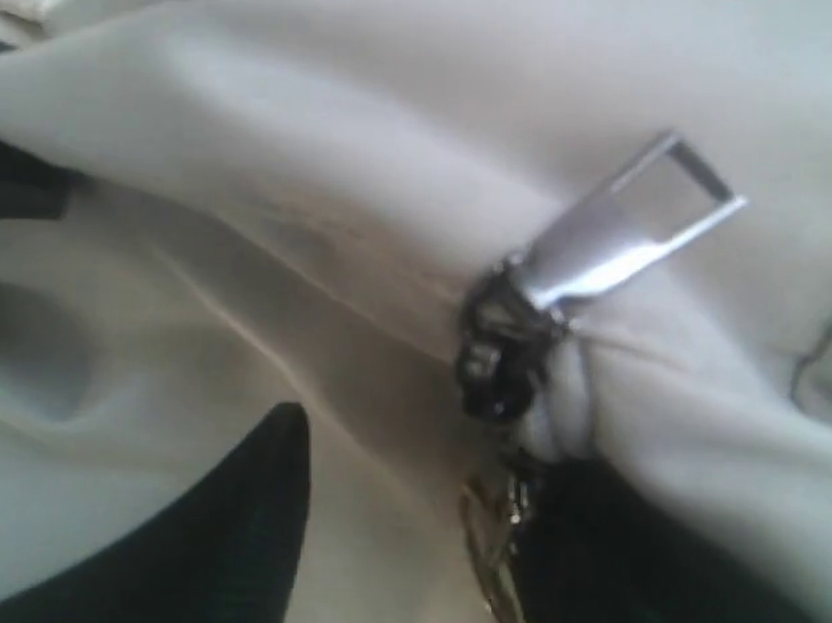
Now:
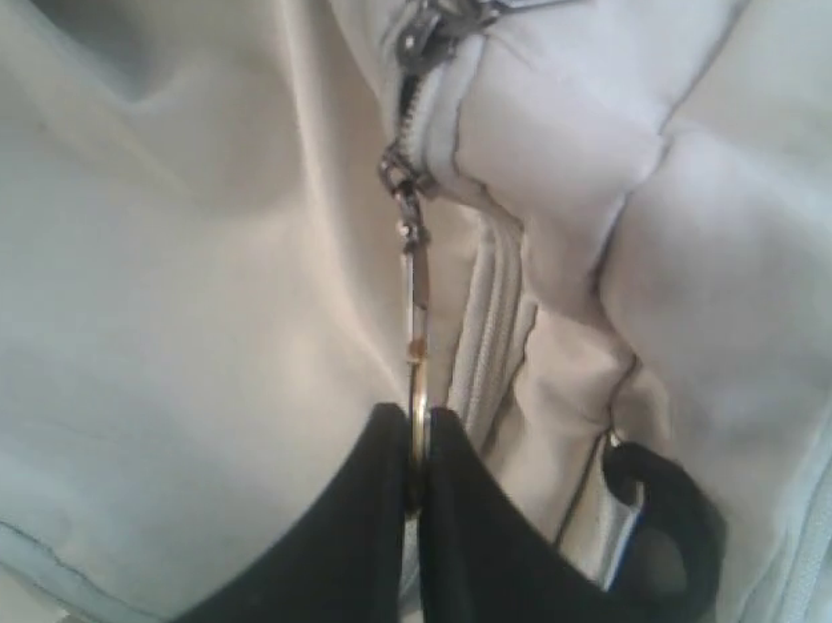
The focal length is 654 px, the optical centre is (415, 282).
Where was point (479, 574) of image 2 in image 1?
on the gripper
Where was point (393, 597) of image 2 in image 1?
on the gripper
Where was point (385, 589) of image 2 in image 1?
on the gripper
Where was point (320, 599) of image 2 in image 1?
on the gripper
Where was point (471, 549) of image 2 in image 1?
on the gripper
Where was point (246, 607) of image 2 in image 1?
on the gripper
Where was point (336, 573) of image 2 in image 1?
on the gripper
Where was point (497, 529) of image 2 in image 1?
on the gripper
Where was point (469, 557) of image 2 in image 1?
on the gripper
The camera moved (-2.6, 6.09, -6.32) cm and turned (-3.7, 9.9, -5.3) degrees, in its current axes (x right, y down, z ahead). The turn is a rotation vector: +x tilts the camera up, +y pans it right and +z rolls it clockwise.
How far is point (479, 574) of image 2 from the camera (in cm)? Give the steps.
In image 1: it moves with the camera, so can't triangulate
Estimated depth: about 6.9 cm
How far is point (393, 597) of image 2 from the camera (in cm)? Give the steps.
In image 1: it moves with the camera, so can't triangulate
Estimated depth: about 6.3 cm
